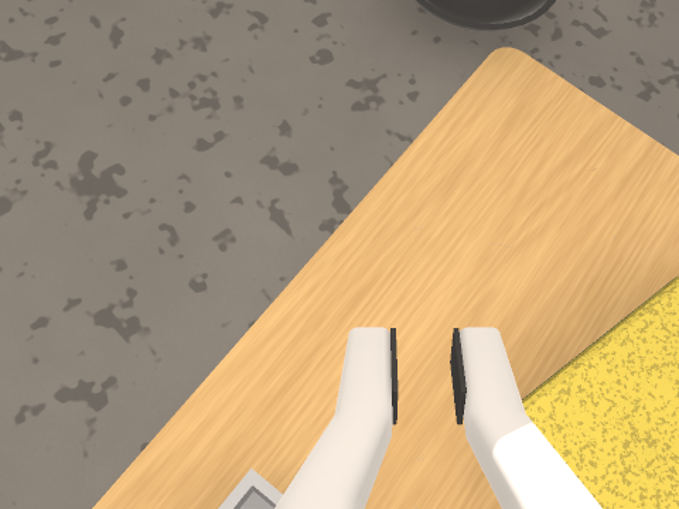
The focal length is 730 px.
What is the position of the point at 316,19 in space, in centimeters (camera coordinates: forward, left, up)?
(31.3, 1.0, 10.1)

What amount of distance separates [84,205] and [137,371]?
66 millimetres

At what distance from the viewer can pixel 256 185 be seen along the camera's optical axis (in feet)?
0.916

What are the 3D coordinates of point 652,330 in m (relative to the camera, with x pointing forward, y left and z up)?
(0.235, -0.103, -0.025)

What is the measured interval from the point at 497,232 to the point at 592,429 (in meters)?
0.088

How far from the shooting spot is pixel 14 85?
0.287 m

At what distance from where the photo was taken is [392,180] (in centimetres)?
28.5

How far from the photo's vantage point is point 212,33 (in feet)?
1.001

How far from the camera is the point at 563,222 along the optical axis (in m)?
0.285

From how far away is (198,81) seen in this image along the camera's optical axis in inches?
11.62

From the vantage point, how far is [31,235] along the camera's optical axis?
0.865 ft

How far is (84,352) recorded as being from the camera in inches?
9.80

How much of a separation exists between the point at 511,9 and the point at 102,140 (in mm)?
183

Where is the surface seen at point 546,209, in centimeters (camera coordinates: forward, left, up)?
(28.6, -8.3, 1.8)

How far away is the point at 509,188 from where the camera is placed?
0.288 m

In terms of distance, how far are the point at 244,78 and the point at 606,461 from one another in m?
0.198
